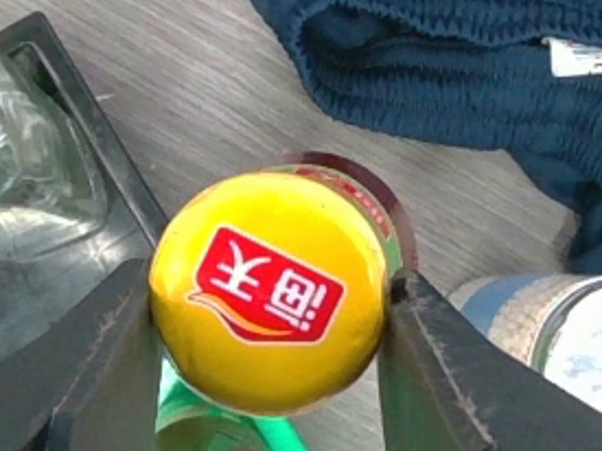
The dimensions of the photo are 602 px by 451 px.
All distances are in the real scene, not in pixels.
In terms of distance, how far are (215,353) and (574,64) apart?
0.975 feet

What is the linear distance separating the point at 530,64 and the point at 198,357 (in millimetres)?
294

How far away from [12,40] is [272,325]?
24.4 cm

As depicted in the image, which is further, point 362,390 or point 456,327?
point 362,390

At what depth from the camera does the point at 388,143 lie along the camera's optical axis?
0.423 meters

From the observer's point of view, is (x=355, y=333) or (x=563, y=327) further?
(x=563, y=327)

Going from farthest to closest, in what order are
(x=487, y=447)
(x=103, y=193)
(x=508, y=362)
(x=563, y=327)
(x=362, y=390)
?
(x=362, y=390) > (x=103, y=193) > (x=563, y=327) > (x=508, y=362) > (x=487, y=447)

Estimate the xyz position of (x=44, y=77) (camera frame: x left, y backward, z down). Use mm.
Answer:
(94, -343, -54)

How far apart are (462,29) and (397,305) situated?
0.878ft

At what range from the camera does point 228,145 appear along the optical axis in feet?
1.372

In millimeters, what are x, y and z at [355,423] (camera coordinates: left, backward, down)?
(-24, -416, 85)

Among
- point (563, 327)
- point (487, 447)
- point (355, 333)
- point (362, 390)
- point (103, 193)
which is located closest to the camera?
point (487, 447)

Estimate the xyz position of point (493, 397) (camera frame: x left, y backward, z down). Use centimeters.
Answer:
(-1.8, -9.2, 1.6)

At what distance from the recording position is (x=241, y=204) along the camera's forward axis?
0.127 m

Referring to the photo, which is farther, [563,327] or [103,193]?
[103,193]

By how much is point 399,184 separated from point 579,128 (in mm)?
80

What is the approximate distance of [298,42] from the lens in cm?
38.1

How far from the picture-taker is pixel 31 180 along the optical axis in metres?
0.265

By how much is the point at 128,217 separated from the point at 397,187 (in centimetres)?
11.9

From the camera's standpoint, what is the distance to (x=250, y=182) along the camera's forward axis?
128 millimetres

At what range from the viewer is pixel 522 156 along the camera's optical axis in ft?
1.363

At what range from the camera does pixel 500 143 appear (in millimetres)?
402

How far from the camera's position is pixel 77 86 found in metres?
0.337
